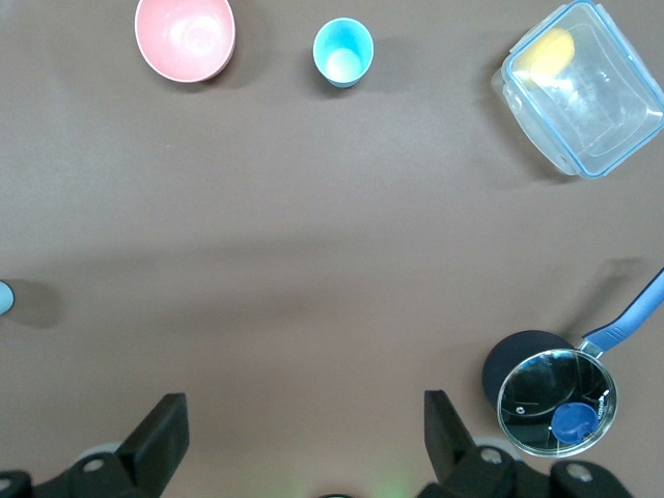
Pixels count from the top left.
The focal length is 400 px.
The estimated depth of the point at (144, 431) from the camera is 4.7 in.
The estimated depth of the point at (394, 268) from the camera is 24.9 in.
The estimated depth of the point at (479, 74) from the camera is 22.8 in.
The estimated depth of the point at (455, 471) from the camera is 4.0 in.
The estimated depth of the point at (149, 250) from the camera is 25.1 in.
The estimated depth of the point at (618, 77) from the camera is 20.6 in.
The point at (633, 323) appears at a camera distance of 21.4 in.
